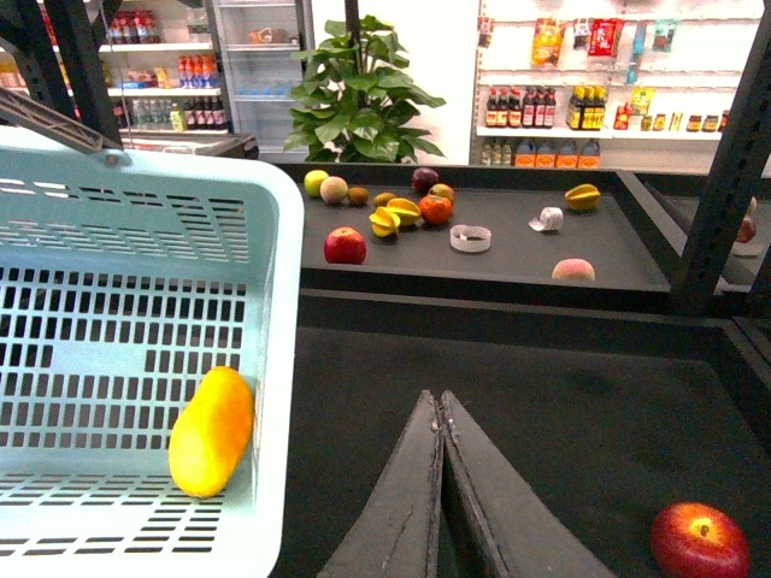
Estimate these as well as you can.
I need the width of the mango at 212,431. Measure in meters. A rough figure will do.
Probably around 0.06 meters.

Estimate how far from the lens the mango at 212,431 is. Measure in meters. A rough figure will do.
Depth: 0.40 meters.

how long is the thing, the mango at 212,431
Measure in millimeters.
Probably 106 millimeters.

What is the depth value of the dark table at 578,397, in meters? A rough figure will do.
Depth: 0.71 meters.

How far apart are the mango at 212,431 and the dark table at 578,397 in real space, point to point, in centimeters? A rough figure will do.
They're about 53 centimeters apart.

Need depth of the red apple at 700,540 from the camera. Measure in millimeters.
Approximately 453 millimeters.

